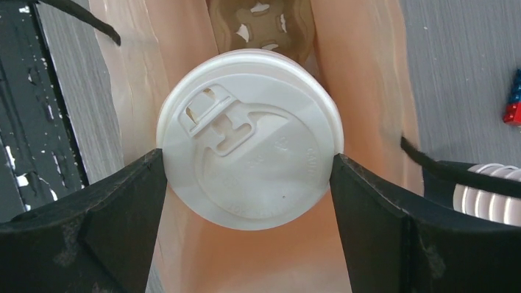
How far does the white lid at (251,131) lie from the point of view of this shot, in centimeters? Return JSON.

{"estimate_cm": 13.9}

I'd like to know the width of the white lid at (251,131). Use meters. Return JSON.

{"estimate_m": 0.081}

